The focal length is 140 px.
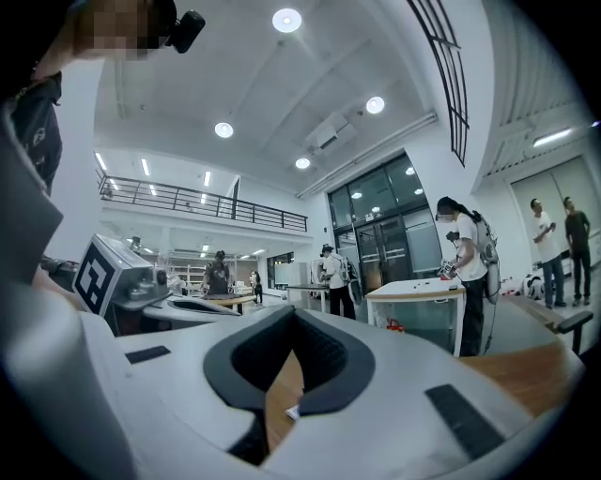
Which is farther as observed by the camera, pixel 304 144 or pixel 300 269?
pixel 300 269

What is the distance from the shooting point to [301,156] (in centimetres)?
477.2

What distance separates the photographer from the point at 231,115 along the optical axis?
10.240 feet

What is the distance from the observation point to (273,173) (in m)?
5.24

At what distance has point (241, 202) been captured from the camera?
450.6 cm

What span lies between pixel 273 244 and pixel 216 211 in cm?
244.9

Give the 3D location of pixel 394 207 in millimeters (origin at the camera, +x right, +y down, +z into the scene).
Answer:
(2861, -921, 3655)

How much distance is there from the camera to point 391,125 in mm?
2991

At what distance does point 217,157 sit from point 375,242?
227.49 inches

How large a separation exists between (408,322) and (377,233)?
279.9cm

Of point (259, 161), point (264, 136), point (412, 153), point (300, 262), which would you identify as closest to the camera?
point (412, 153)

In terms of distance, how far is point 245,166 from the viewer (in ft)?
14.98

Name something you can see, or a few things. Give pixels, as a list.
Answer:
- pack [293, 411]

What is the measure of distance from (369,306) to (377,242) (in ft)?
10.63

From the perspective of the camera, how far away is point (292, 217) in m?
5.60

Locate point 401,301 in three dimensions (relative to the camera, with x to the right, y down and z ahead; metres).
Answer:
(0.990, 0.599, 1.113)

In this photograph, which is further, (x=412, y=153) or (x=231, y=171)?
(x=231, y=171)

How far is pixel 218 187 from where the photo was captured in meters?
5.91
